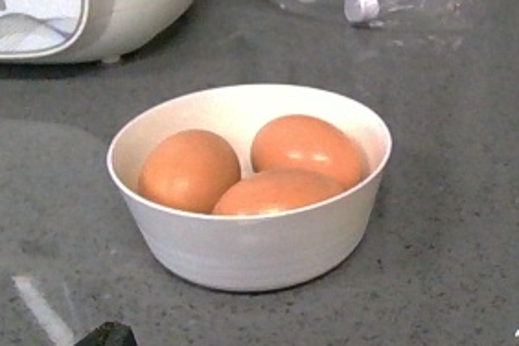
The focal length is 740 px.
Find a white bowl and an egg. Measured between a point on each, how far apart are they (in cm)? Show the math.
White bowl: at (242, 254), depth ≈ 27.6 cm
Egg: at (295, 140), depth ≈ 32.7 cm
Difference in the image plane ≈ 4.8 cm
Depth difference = 32.7 - 27.6 = 5.1 cm
Total distance = sqrt(difference in the image plane^2 + depth difference^2) = sqrt(4.8^2 + 5.1^2) = 7.0 cm
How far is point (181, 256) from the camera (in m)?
0.29
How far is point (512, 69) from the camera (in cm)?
51.3
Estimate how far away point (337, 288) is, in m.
0.30
